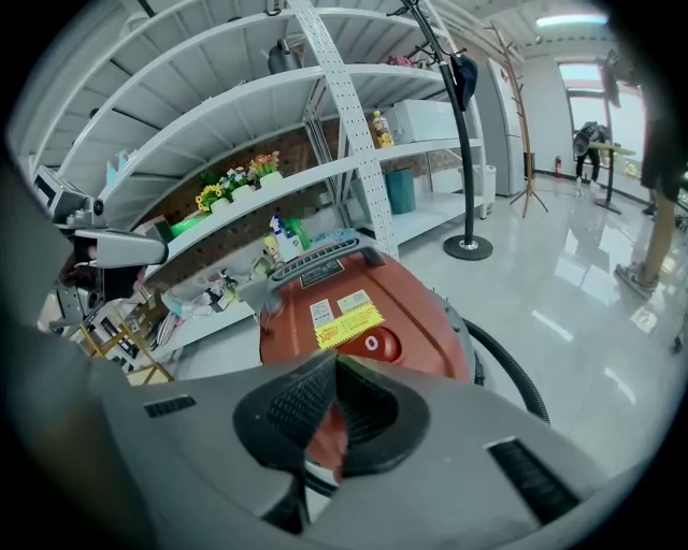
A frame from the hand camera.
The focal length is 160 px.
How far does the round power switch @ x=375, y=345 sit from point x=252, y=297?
0.348 meters
